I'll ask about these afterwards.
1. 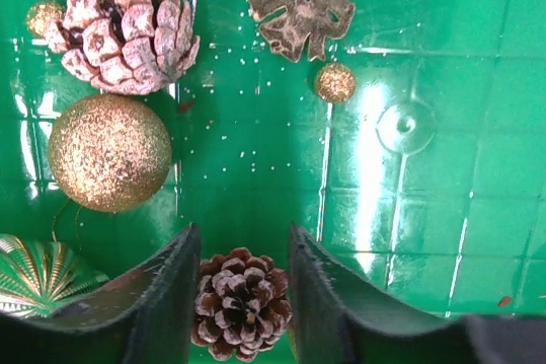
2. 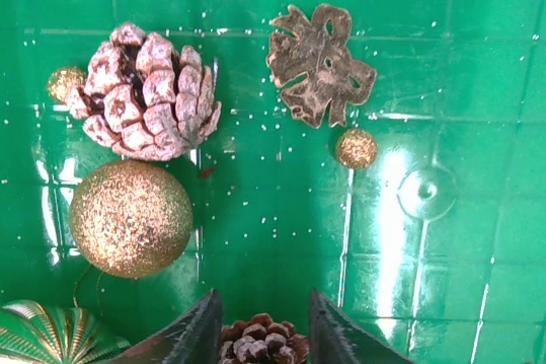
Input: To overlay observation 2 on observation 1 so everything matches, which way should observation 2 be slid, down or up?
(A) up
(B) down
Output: A
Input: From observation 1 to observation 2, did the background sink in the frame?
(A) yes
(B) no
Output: A
